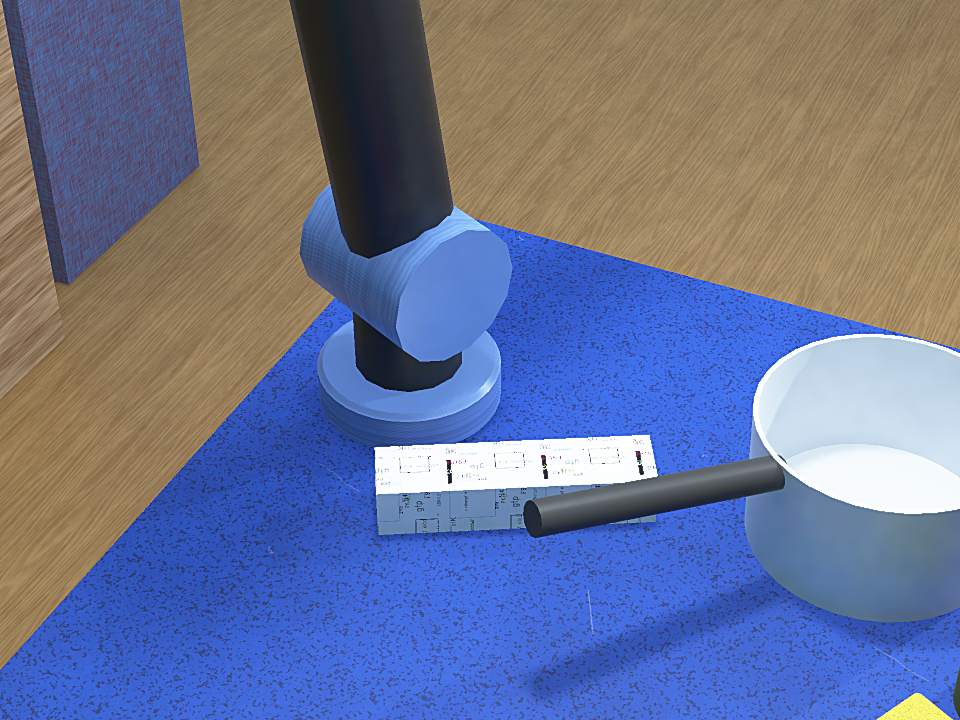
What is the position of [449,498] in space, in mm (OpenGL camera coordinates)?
(-20, -89, -1175)

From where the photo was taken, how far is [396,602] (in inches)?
45.11

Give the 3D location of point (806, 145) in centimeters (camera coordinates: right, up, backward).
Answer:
(50.1, 32.9, -281.0)

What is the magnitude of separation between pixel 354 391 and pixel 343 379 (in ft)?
0.050

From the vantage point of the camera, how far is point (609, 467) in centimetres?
118.6

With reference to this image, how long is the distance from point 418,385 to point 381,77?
0.820 feet

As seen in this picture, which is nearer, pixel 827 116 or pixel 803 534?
pixel 803 534

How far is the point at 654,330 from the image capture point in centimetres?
135.9

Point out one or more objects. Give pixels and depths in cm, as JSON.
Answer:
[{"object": "box", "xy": [497, 479], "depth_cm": 117.8}]

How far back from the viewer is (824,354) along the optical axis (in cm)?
120.0

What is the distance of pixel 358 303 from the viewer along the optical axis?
1202 mm

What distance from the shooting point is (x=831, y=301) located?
2.501 meters

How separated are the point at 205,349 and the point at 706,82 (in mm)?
1002

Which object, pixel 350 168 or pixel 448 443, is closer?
pixel 350 168

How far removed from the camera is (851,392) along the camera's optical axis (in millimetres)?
1226

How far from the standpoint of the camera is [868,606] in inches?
44.23

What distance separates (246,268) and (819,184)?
0.858m
